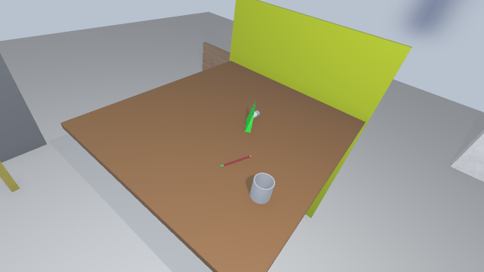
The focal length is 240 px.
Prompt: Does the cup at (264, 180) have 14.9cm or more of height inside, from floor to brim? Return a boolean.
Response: false

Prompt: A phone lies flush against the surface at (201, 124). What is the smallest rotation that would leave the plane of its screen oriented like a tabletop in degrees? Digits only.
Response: 0

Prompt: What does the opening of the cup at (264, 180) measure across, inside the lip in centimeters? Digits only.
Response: 6.2

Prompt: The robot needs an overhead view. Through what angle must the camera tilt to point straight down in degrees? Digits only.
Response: 51

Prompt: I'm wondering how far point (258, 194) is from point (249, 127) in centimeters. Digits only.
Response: 36.6

